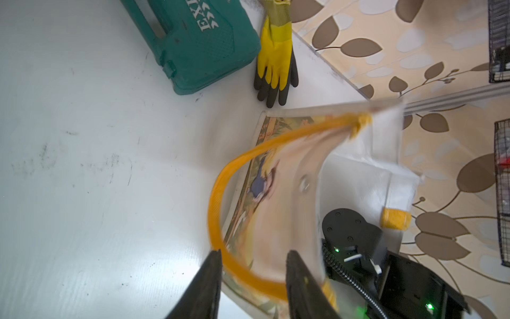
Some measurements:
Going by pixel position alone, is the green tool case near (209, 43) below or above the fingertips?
above
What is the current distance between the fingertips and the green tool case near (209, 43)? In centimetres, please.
31.0
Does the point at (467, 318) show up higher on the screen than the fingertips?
no
